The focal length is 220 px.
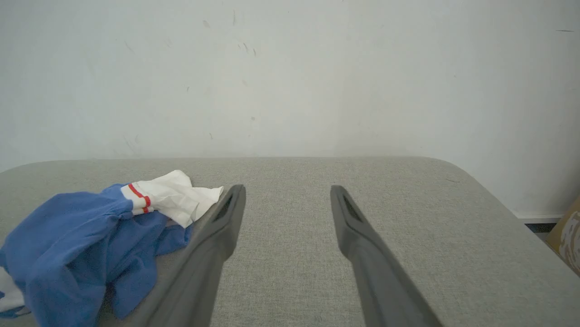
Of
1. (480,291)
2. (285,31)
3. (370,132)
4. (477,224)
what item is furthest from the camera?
(370,132)

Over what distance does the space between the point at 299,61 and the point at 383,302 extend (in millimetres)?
501

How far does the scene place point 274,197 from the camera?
329 mm

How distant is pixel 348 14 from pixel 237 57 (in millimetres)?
247

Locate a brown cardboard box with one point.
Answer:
[566, 236]

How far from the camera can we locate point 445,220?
280 millimetres

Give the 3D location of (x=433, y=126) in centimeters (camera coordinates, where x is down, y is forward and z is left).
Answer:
(-9.3, 53.7, -35.5)

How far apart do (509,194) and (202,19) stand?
0.924 metres

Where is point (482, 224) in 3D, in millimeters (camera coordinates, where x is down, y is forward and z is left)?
(75, 274, -246)

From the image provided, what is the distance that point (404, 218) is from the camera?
0.284 m

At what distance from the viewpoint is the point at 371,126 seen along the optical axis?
0.550 m

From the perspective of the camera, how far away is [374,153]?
58.8cm

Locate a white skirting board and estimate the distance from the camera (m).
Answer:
(534, 217), 0.656 m

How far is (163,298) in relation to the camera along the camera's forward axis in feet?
0.188

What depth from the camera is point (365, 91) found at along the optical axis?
1.663 ft

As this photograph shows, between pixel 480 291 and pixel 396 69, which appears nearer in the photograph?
pixel 480 291

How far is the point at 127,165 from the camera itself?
17.86 inches

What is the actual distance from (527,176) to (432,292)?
2.185 feet

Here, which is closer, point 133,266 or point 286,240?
point 133,266
